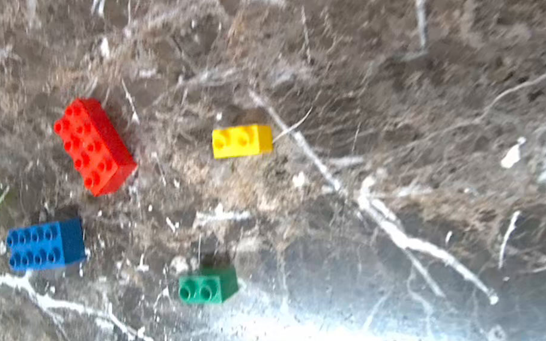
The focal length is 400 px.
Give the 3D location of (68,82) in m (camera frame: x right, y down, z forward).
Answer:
(-0.168, -0.068, 0.329)

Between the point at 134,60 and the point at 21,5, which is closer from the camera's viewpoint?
the point at 134,60

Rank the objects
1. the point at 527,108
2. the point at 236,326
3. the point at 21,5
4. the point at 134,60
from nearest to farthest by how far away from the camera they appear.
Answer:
the point at 527,108
the point at 236,326
the point at 134,60
the point at 21,5

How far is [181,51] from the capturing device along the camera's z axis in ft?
0.917

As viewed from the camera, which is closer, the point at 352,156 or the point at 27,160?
the point at 352,156

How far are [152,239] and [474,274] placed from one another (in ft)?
0.698

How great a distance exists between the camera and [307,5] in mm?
238

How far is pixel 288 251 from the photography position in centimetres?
25.7

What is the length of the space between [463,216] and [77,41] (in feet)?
0.998

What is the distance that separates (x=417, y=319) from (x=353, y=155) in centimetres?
9.0

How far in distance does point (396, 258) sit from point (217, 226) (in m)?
0.117

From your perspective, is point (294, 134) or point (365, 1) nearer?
point (365, 1)

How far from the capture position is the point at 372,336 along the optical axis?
23.9 centimetres

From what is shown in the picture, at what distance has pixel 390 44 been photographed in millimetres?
220

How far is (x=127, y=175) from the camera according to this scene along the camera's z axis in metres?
0.304

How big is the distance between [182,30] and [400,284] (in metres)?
0.207

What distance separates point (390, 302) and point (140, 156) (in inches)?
7.66

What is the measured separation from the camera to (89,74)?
1.046ft

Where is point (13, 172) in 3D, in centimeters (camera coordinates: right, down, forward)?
(-23.4, 0.1, 36.6)

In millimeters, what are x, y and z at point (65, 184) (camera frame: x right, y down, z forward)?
(-172, 10, 339)

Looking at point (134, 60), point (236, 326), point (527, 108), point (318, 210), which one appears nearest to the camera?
point (527, 108)

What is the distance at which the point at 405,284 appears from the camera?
22.8 cm

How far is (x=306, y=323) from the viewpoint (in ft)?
0.839
